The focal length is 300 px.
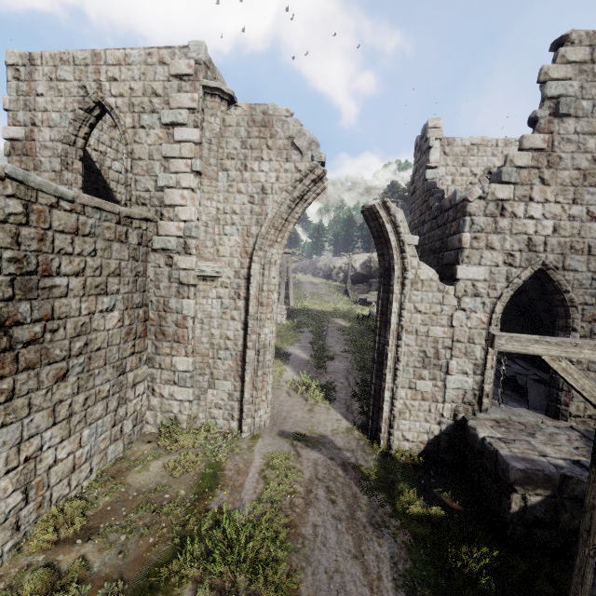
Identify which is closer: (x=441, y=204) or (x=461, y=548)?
(x=461, y=548)

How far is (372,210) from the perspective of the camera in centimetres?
811

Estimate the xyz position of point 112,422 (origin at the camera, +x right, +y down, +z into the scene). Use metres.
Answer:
(-4.59, 3.07, 7.36)

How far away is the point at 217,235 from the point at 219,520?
22.2ft

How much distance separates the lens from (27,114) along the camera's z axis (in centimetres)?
861

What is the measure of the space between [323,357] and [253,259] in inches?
303

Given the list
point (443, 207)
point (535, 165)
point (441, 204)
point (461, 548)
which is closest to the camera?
point (461, 548)

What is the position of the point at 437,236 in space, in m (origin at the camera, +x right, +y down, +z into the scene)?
(4.54, -2.02, 9.71)

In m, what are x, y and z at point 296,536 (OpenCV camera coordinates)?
(-0.03, 4.56, 5.68)

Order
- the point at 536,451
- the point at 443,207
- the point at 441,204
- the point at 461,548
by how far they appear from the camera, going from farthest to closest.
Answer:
the point at 441,204
the point at 443,207
the point at 536,451
the point at 461,548

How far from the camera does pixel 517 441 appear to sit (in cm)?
673

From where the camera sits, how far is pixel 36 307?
5.29m

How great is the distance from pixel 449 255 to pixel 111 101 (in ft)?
33.9

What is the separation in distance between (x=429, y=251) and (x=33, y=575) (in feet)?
39.9

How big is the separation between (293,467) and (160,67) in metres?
11.0

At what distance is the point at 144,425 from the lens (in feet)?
28.5

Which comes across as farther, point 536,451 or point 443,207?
point 443,207

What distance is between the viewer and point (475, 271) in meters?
7.77

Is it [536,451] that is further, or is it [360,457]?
[360,457]

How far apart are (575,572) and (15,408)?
8.39 m

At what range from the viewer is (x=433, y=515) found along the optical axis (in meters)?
6.22

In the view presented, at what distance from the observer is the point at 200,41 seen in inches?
306

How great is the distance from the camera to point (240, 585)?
4793 millimetres
